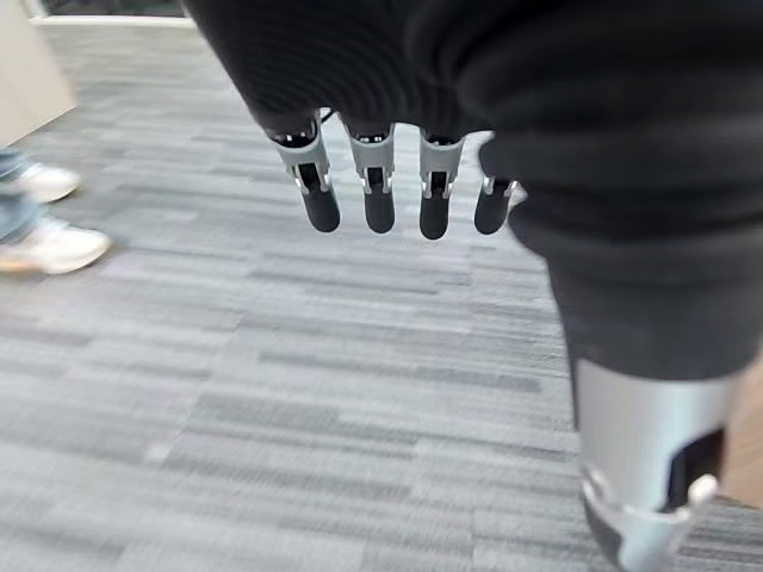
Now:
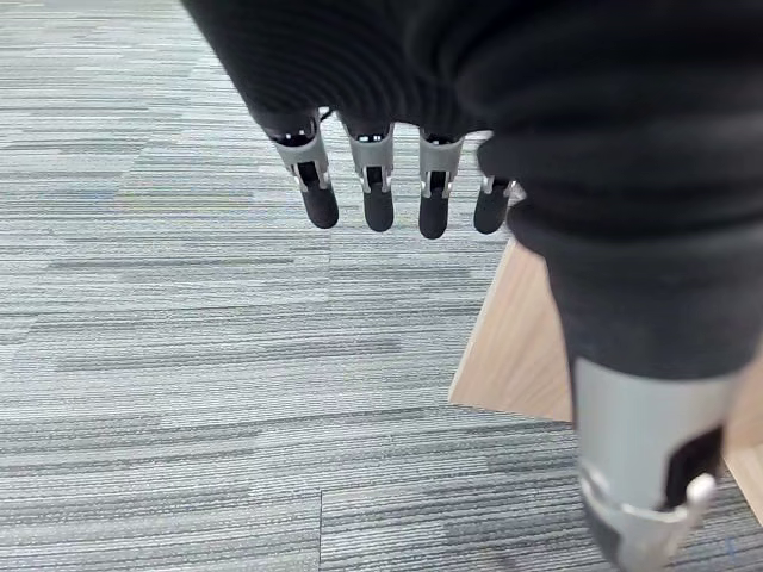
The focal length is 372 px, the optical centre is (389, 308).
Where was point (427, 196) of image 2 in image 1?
on the gripper
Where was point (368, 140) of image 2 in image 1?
on the gripper
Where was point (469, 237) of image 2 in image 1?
hidden
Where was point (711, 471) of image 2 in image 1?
on the gripper
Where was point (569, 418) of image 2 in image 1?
hidden
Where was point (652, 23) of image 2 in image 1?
on the gripper
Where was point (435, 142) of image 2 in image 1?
on the gripper
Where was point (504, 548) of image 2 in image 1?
out of view
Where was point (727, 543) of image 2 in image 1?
out of view
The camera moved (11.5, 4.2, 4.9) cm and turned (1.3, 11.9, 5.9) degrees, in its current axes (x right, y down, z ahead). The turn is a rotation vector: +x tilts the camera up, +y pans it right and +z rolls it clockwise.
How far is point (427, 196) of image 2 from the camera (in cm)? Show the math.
Match in image 1: it moves with the camera, so can't triangulate
Estimated depth ≈ 16.9 cm
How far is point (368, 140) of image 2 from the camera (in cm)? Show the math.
Match in image 1: it moves with the camera, so can't triangulate
Estimated depth ≈ 14.5 cm
